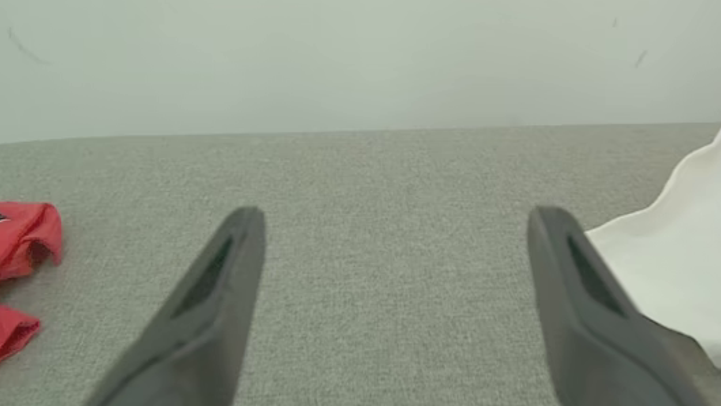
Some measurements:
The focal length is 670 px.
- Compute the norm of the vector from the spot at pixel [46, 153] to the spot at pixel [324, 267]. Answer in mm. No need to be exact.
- Between the spot at pixel [46, 153] and the spot at pixel [324, 267], the distance is 252 mm.
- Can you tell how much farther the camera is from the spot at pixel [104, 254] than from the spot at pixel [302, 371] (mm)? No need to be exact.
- How much farther the spot at pixel [104, 254] is than the spot at pixel [302, 371] from the camera: 74 mm.
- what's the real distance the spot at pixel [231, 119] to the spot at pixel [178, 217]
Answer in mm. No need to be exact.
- The 3D distance between the spot at pixel [231, 119] and the spot at pixel [178, 217] comes to 269 mm.
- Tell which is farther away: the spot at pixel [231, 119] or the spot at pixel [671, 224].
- From the camera's viewpoint, the farther of the spot at pixel [231, 119] and the spot at pixel [671, 224] is the spot at pixel [231, 119].
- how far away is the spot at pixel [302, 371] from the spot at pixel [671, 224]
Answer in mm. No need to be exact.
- As the crow flies, the spot at pixel [671, 224] to the spot at pixel [302, 371] is 167 mm.
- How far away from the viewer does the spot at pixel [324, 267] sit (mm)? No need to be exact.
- The z-distance from the camera to the spot at pixel [324, 267] is 314 mm.
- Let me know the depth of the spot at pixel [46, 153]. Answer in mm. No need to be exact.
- The spot at pixel [46, 153] appears at a camera distance of 458 mm.
